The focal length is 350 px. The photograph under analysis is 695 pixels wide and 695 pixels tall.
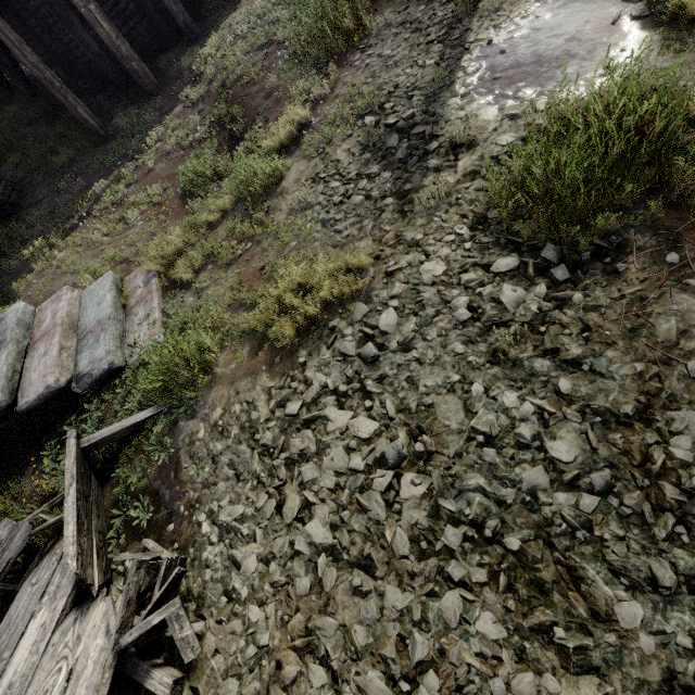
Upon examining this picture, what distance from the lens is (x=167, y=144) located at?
32.5ft

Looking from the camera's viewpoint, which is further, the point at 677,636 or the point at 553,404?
the point at 553,404

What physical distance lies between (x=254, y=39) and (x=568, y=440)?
39.5 ft

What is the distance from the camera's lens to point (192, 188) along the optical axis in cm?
802

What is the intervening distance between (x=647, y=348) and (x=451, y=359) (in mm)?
1427

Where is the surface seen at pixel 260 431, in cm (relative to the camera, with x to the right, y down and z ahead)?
(-94, 91, 374)

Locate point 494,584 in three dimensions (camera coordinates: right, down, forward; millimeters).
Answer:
(1003, 1618, 2369)

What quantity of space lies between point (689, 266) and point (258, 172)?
17.7ft

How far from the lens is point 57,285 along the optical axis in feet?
25.2

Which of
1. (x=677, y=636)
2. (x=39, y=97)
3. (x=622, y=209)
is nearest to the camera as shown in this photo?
(x=677, y=636)

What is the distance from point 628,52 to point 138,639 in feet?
25.2

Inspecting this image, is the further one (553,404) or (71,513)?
(71,513)

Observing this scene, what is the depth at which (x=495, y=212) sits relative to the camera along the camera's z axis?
3.69m

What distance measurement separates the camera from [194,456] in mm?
3967

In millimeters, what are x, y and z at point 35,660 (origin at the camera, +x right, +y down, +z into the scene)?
(-2737, 2747, 3047)

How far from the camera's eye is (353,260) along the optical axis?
402 centimetres

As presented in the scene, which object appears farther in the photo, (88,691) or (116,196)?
(116,196)

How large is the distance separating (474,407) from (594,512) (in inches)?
40.5

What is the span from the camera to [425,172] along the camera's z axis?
14.5 feet

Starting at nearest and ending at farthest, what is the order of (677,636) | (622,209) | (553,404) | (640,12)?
(677,636), (553,404), (622,209), (640,12)

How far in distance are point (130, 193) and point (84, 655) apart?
32.4 ft

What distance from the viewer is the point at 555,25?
4.62 m

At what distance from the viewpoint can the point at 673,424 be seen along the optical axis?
2326 millimetres
